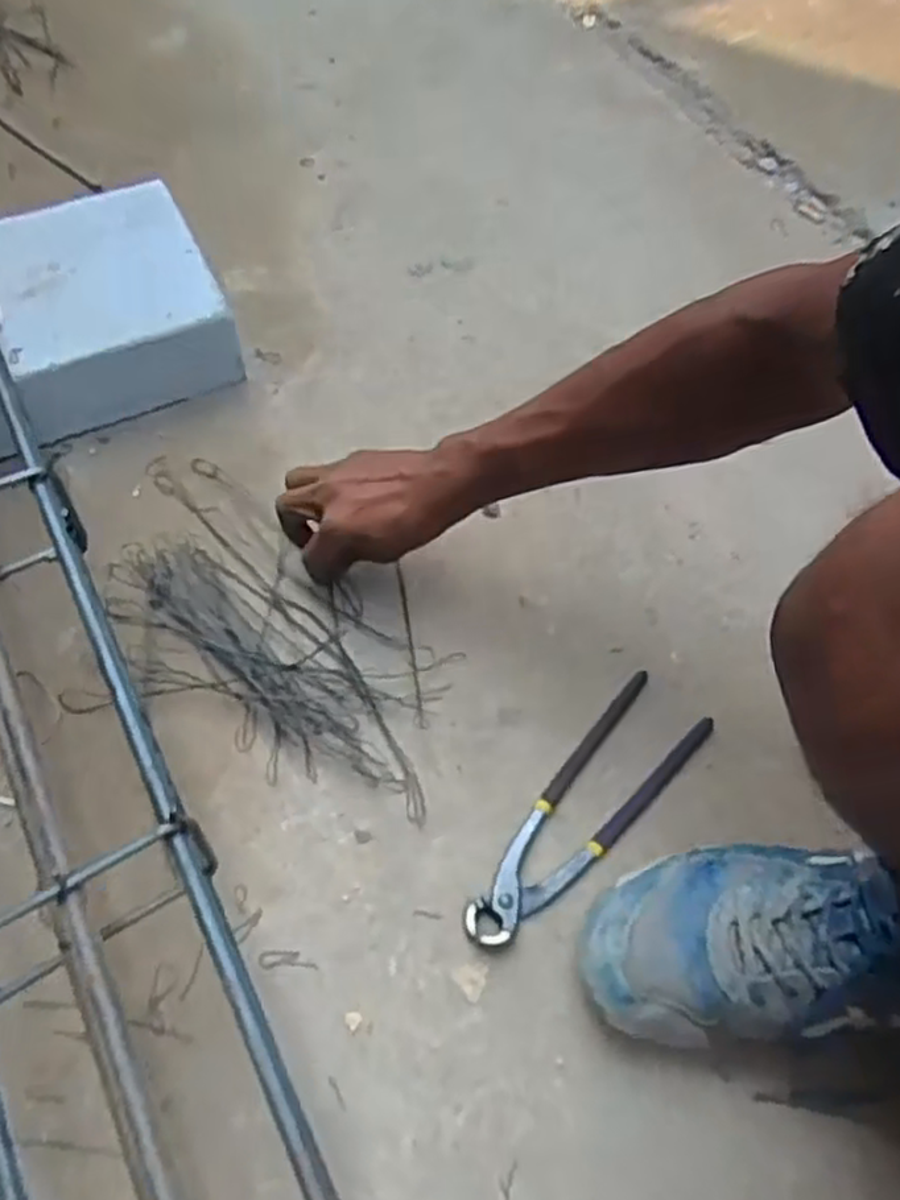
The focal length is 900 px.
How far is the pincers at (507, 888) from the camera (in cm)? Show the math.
Opposite edges: (702, 719), (501, 948)
Real size ≈ 19.9 cm
Size in pixels = sqrt((702 - 501)^2 + (948 - 719)^2) = 305 px
Depth = focal length * real size / size in pixels = 900 * 19.9 / 305 = 58.7 cm
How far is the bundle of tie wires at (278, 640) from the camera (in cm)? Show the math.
Opposite edges: (156, 461), (423, 822)
Real size ≈ 32.2 cm
Size in pixels = sqrt((423 - 156)^2 + (822 - 461)^2) = 449 px
Depth = focal length * real size / size in pixels = 900 * 32.2 / 449 = 64.5 cm
